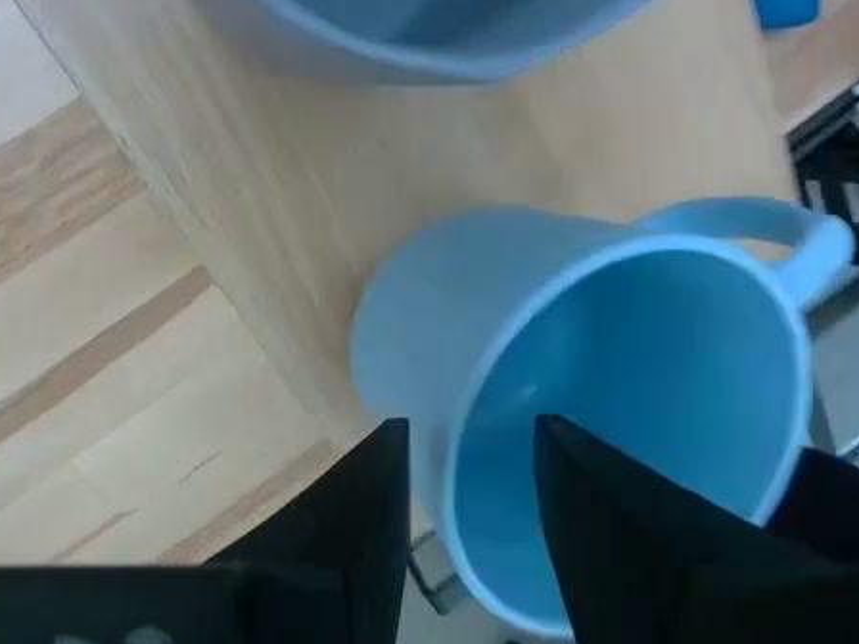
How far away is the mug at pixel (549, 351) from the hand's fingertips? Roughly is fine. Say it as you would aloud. eighty-nine millimetres
